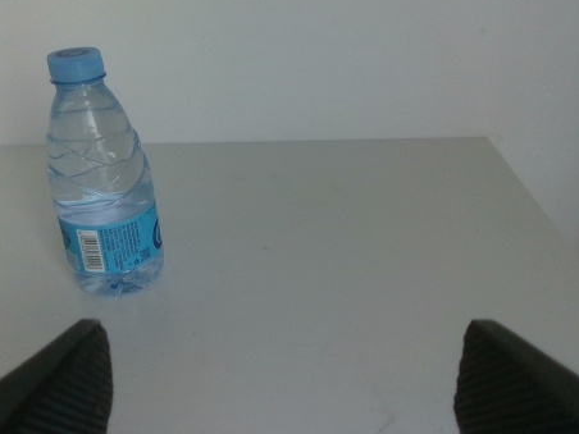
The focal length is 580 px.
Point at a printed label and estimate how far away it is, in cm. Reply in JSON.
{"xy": [109, 249], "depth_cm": 38.5}
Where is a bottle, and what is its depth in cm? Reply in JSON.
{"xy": [100, 182], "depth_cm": 36.5}
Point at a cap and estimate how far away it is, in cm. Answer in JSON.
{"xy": [74, 63], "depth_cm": 33.4}
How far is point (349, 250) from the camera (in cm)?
44.9
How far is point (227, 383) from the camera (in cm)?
32.9
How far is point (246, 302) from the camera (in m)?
0.396
